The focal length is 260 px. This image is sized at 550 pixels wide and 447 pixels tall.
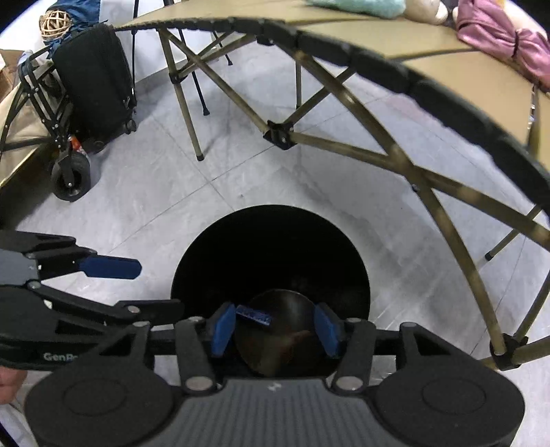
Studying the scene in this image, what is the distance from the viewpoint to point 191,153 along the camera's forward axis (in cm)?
78.4

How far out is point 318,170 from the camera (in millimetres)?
705

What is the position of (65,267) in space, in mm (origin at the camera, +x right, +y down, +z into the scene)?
(-158, 14, 144)

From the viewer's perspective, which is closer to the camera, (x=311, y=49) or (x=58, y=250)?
(x=311, y=49)

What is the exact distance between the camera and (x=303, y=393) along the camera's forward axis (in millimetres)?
53

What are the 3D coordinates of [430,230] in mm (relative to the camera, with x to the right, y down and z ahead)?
(411, -49, 592)

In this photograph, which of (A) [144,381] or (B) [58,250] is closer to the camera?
(A) [144,381]

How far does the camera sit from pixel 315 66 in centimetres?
18.4

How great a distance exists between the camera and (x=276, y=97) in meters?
0.921

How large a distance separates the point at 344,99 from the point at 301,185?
50.2 cm

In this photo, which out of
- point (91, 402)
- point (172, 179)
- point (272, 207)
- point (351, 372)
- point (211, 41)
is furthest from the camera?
point (211, 41)

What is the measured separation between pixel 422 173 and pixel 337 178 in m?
0.534

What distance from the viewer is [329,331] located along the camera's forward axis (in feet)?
0.341

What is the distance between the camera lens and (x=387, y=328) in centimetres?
49.0

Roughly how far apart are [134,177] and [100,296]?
425mm

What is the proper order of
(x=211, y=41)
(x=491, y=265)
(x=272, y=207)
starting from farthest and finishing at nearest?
(x=211, y=41) > (x=491, y=265) > (x=272, y=207)

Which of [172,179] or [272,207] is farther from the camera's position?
[172,179]

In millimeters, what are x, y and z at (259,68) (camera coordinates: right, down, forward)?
(-85, -948, 1101)

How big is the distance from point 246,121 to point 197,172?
28.9 cm

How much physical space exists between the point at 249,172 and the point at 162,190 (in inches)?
10.89

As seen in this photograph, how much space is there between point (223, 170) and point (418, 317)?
0.656 meters

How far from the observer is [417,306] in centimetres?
50.4

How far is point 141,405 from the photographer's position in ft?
0.141
